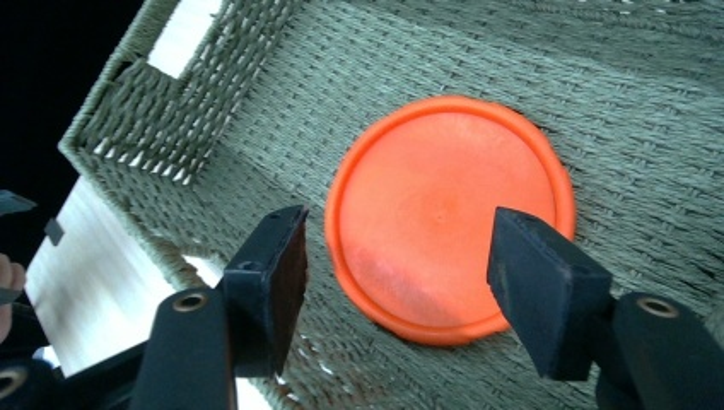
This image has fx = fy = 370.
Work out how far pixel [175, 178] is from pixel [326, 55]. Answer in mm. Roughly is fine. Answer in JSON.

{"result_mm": 182}

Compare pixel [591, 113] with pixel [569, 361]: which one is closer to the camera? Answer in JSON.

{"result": "pixel [569, 361]"}

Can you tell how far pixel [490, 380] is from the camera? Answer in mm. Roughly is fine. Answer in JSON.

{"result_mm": 206}

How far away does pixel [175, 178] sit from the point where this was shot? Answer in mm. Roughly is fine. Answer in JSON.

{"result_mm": 348}

